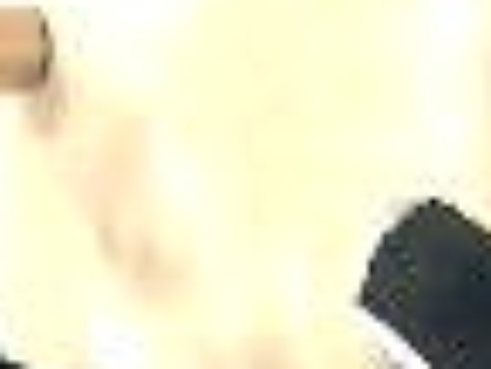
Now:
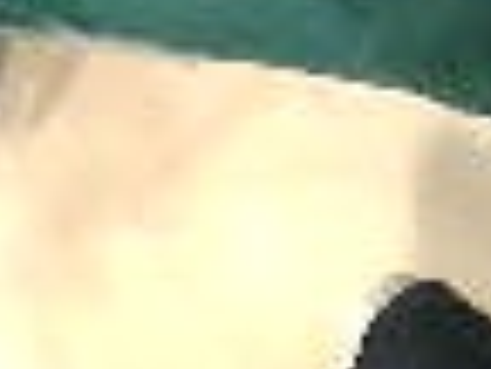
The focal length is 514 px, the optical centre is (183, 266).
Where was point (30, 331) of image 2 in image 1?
out of view
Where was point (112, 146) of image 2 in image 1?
out of view
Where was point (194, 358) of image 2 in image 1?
out of view
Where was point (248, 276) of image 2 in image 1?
out of view
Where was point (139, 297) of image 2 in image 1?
out of view
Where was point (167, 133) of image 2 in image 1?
out of view
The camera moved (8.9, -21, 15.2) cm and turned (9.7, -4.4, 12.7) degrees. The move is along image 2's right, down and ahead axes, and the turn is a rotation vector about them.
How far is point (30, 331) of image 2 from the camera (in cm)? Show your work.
Same point in image 1: out of view, so can't triangulate
Depth by eye ~ 25.4 cm
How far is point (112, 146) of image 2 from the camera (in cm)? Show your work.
Same point in image 1: out of view, so can't triangulate
Depth by eye ~ 16.7 cm
